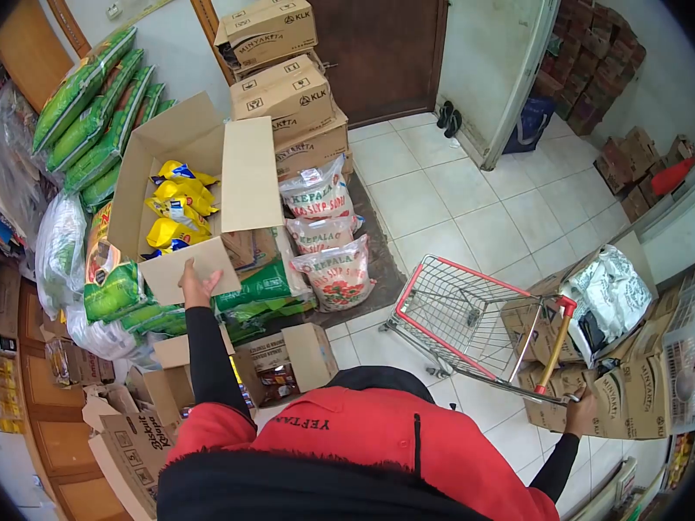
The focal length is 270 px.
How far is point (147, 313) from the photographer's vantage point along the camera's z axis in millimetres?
752

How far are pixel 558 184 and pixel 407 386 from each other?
231.8cm

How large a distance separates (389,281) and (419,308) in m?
0.46

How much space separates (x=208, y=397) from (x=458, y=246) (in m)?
1.46

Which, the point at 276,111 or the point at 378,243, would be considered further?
the point at 378,243

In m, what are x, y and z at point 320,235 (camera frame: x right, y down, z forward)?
(-0.120, -0.111, 1.170)

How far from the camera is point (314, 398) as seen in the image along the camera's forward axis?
0.27 meters

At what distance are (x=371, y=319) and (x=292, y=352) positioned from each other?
20.63 inches

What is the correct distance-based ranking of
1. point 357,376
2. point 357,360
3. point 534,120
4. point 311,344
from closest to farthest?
point 357,376 < point 311,344 < point 357,360 < point 534,120

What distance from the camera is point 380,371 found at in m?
0.46

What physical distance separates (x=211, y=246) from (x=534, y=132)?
7.440 ft

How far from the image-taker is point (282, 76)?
83.6 centimetres

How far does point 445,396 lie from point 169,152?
169.3 cm

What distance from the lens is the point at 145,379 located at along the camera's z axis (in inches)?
26.27

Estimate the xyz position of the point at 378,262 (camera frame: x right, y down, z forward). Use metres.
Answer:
(0.174, 0.011, 1.501)

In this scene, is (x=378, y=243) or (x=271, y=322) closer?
(x=271, y=322)

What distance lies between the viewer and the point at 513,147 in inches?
63.94

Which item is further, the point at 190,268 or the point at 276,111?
the point at 276,111

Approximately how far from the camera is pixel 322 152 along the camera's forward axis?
42.47 inches

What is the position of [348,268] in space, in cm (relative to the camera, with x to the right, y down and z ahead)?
(0.6, 3.4, 112.1)

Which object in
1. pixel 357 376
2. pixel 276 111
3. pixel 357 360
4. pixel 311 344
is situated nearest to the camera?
pixel 357 376

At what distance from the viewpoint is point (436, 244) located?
149.4cm

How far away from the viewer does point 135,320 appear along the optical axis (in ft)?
2.46
